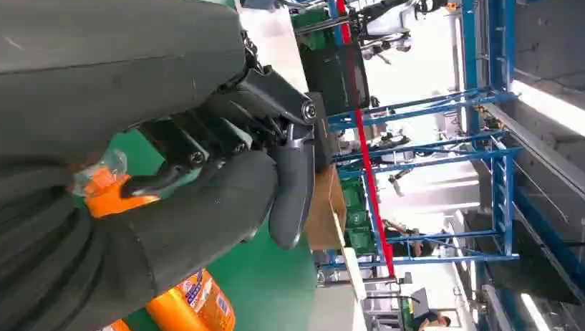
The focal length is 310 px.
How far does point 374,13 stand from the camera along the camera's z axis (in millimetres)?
2785

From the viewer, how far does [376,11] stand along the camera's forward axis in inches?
109.25

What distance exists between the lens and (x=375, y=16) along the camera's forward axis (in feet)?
9.144

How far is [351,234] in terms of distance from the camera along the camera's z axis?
9.646 ft

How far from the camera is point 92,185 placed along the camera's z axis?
312 millimetres

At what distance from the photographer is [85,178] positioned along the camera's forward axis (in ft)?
1.025

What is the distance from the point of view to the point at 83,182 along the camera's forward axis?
1.020 ft
